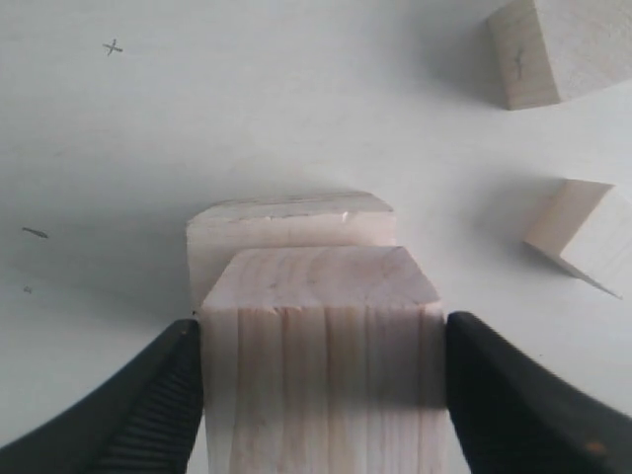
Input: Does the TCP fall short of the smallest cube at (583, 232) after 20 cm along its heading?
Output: Nope.
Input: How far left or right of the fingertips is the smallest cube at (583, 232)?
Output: Right by 12.2 cm.
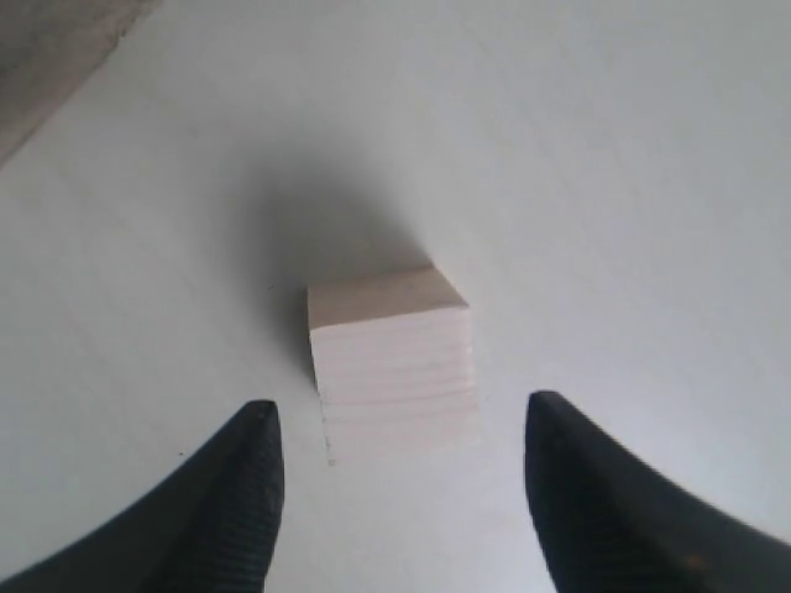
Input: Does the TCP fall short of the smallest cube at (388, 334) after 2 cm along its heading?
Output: Yep.
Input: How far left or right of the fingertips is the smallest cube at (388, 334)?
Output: Left by 0.2 cm.
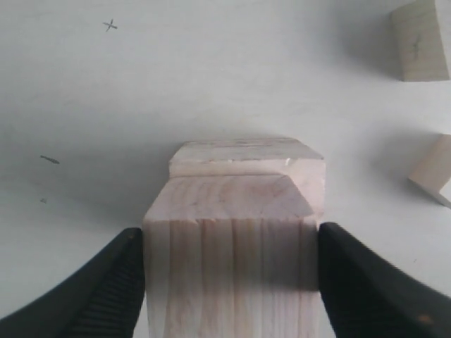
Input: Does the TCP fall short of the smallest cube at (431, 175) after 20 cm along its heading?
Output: Nope.
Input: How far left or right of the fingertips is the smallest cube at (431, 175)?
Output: Right by 13.7 cm.
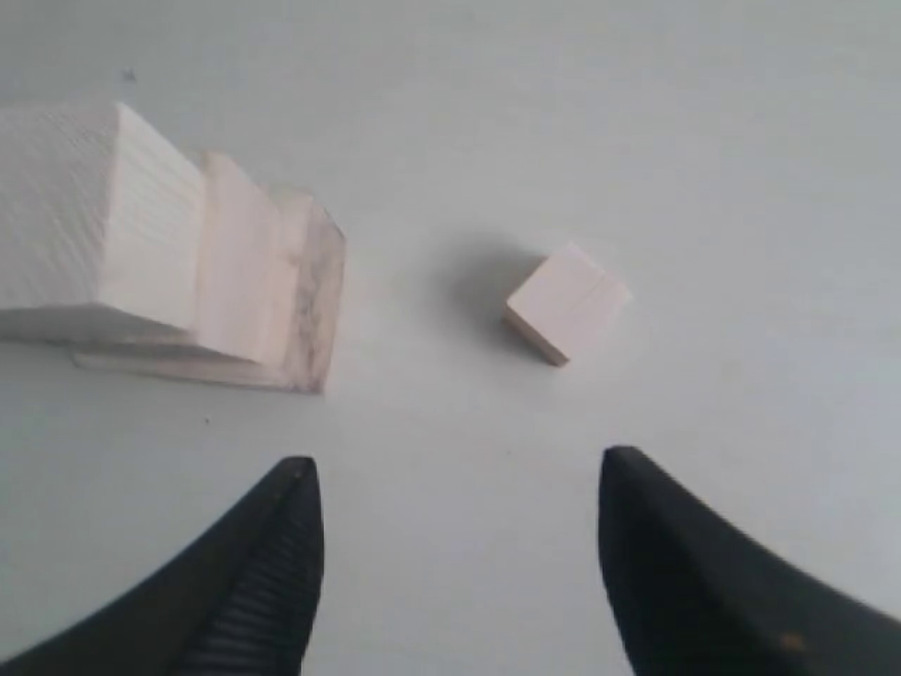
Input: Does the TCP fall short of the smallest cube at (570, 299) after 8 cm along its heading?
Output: Yep.
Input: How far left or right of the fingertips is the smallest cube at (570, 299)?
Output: Right by 5.3 cm.
